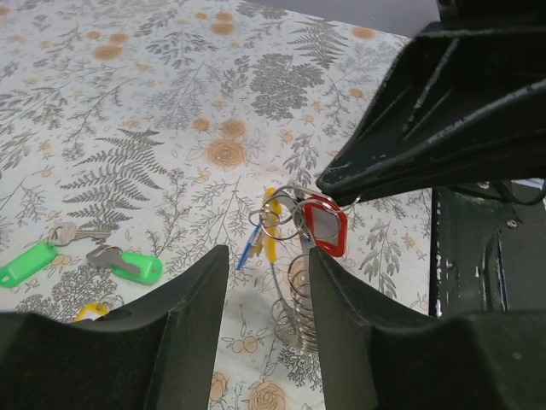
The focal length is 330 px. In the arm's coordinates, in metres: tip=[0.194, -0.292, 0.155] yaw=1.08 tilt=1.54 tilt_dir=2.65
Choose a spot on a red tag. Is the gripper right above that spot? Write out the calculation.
Red tag: pixel (328, 231)
Where the gripper would land: (255, 342)
Gap right in the picture ≈ 0.028 m
Gap up in the picture ≈ 0.009 m
Picture right, in the arm's axes = (cos(yaw), sin(yaw)) = (cos(1.08), sin(1.08)) = (0.471, 0.882)
Picture up, in the arm's axes = (-sin(yaw), cos(yaw)) = (-0.882, 0.471)
Move = gap right · picture right + gap up · picture up = 0.028 · (0.471, 0.882) + 0.009 · (-0.882, 0.471) = (0.005, 0.029) m
Target = tip + move = (0.194, -0.292) + (0.005, 0.029) = (0.199, -0.263) m
Length of the move = √(0.005² + 0.029²) = 0.029 m
Lined up (within 0.02 m)? 0.029 ≥ 0.02, so no
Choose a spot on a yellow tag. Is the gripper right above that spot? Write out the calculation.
Yellow tag: pixel (94, 309)
Where the gripper would land: (255, 342)
Gap right in the picture ≈ -0.128 m
Gap up in the picture ≈ 0.020 m
Picture right, in the arm's axes = (cos(yaw), sin(yaw)) = (cos(1.08), sin(1.08)) = (0.471, 0.882)
Picture up, in the arm's axes = (-sin(yaw), cos(yaw)) = (-0.882, 0.471)
Move = gap right · picture right + gap up · picture up = -0.128 · (0.471, 0.882) + 0.020 · (-0.882, 0.471) = (-0.078, -0.103) m
Target = tip + move = (0.194, -0.292) + (-0.078, -0.103) = (0.116, -0.395) m
Length of the move = √((-0.078)² + (-0.103)²) = 0.129 m
Lined up (within 0.02 m)? 0.129 ≥ 0.02, so no
